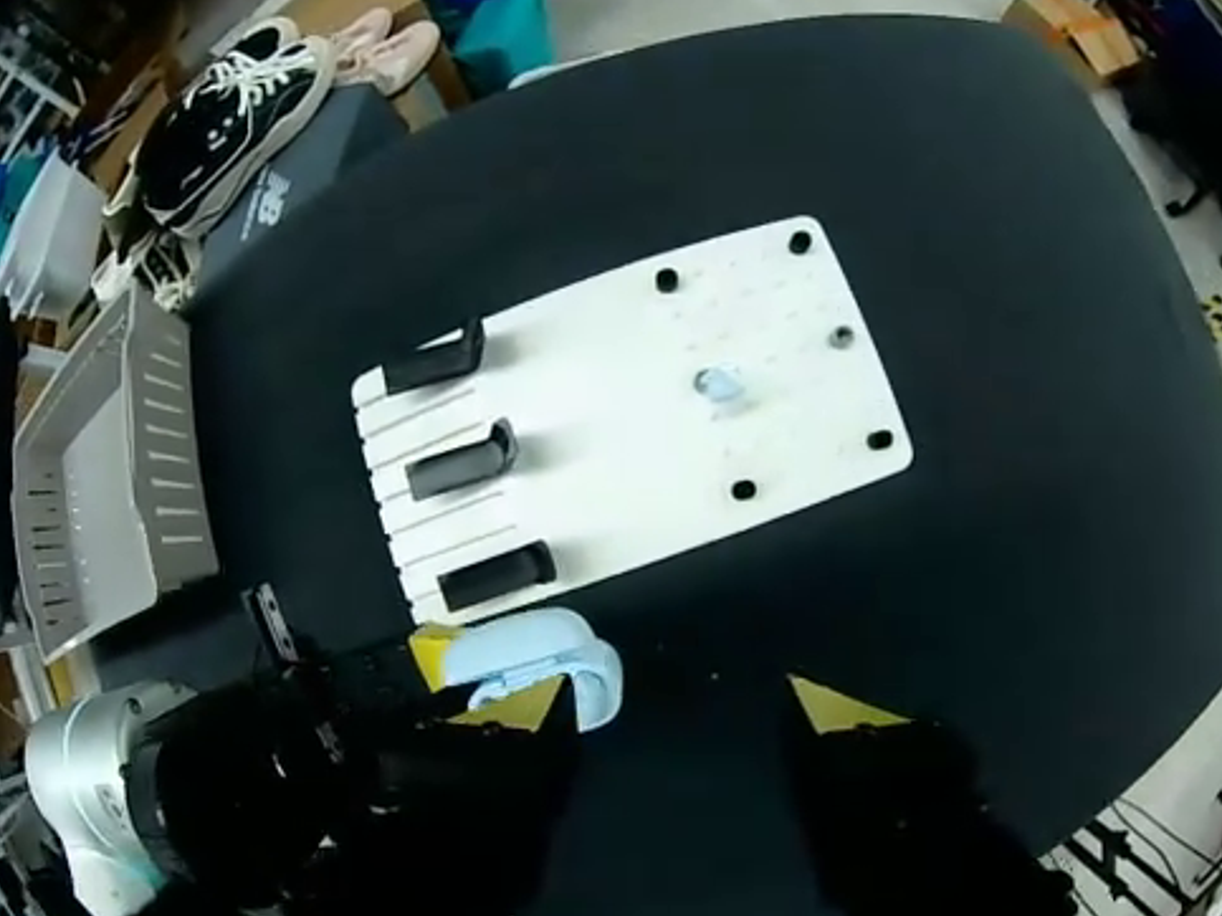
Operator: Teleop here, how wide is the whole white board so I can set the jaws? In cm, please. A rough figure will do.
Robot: 16
